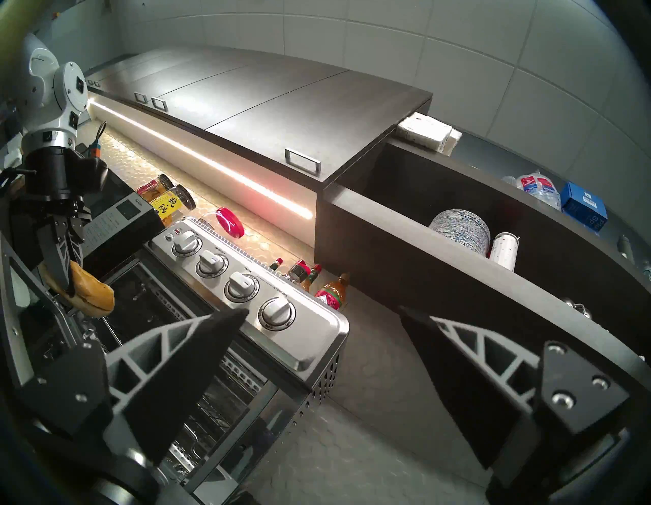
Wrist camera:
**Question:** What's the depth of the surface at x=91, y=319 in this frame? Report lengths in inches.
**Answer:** Approximately 13.3 in

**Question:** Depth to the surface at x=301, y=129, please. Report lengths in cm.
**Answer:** Approximately 74.8 cm

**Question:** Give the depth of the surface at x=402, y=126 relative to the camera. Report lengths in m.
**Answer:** Approximately 0.828 m

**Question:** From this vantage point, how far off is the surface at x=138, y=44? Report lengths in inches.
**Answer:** Approximately 120.8 in

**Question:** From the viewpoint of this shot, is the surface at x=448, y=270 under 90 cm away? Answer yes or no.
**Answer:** Yes

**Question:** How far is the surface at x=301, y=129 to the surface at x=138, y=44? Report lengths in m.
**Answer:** Approximately 4.691 m

